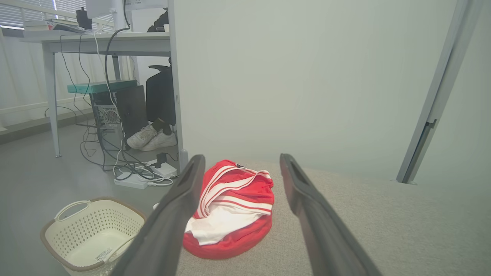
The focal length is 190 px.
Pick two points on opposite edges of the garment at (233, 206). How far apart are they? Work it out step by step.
Actual span ~ 16.5 cm
Edge pixels: (219, 258), (245, 168)
Span in pixels = sqrt((245 - 219)**2 + (258 - 168)**2) = 94 px
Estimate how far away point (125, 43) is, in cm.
87.9
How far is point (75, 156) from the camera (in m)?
1.375
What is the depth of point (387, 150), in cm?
73.2
